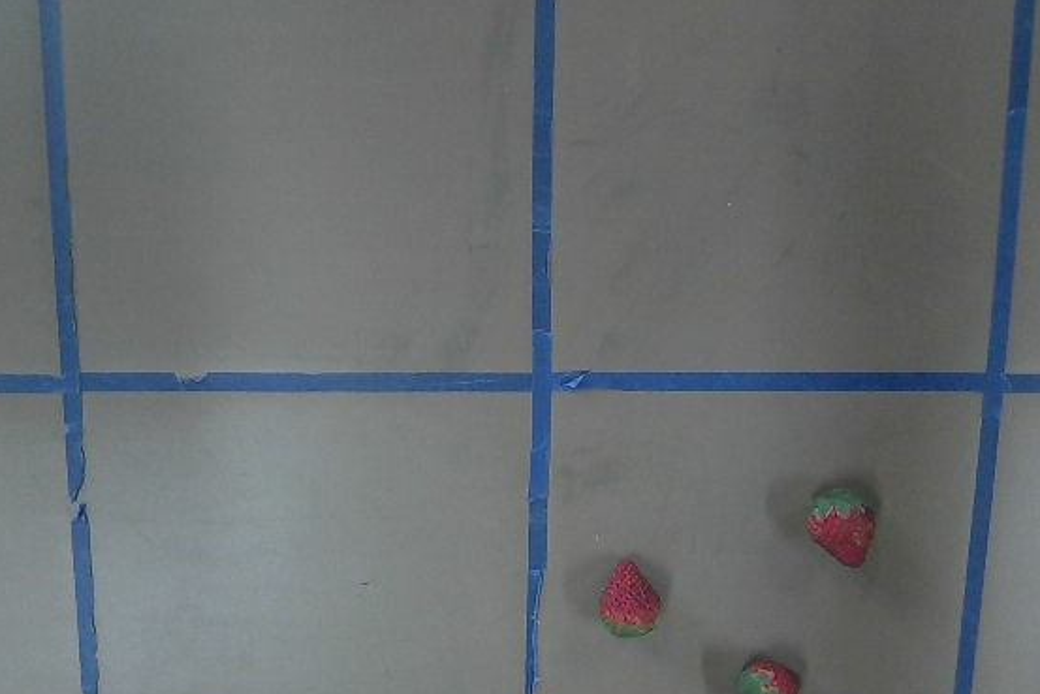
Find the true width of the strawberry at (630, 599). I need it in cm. Approximately 3.1 cm
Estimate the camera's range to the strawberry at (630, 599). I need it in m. Approximately 0.446 m
